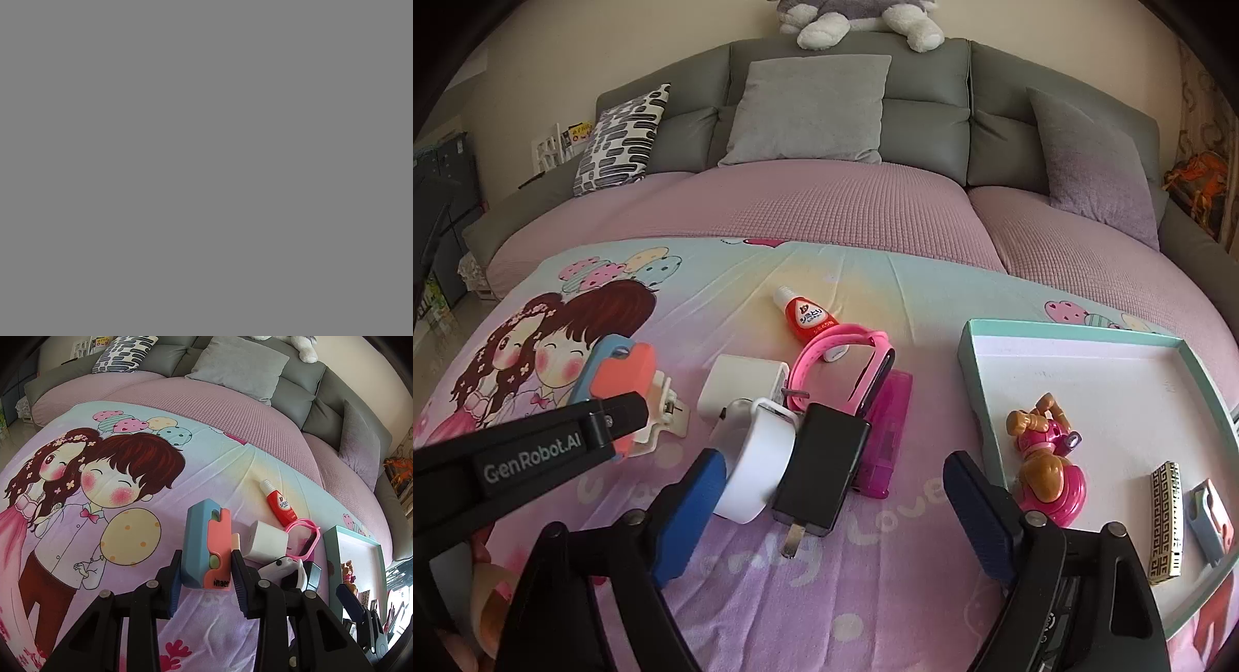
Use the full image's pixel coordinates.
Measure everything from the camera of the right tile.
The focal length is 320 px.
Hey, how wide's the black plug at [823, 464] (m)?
0.026 m
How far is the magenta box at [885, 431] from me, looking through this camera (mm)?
165 mm
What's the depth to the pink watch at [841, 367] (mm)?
207 mm
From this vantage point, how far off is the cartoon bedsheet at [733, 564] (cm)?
12.5 cm
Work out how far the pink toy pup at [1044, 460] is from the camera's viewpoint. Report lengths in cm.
11.0 cm
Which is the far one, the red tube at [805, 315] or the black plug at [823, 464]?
the red tube
